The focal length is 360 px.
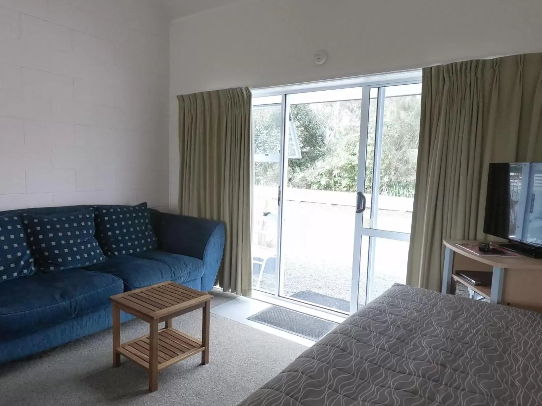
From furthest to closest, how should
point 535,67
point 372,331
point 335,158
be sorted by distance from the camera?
point 335,158
point 535,67
point 372,331

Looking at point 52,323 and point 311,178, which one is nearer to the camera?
point 52,323

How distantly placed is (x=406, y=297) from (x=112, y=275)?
2.03m

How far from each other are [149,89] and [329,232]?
2.42 meters

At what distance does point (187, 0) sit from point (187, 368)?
3.39 m

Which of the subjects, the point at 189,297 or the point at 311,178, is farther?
the point at 311,178

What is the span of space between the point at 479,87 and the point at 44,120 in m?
3.31

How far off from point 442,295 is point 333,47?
206cm

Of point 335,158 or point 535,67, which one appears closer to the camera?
point 535,67

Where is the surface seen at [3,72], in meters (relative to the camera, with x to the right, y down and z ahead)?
(-2.03, -0.99, 2.76)

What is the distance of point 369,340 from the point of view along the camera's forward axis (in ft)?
4.71

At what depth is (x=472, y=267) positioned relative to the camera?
8.10 feet

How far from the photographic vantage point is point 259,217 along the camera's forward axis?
3.83 metres

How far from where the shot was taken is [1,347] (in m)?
2.09

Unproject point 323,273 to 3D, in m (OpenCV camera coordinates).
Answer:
(0.53, 0.71, 3.68)

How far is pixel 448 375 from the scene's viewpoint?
1.21 metres

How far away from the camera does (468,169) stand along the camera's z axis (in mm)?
2429

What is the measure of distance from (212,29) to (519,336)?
354 cm

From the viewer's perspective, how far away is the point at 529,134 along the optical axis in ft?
7.41

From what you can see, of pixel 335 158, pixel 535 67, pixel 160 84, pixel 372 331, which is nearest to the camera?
pixel 372 331

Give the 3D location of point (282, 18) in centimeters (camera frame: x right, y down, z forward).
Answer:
(10, -162, 321)

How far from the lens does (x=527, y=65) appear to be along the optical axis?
2.23m

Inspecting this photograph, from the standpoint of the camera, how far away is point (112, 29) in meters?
3.48
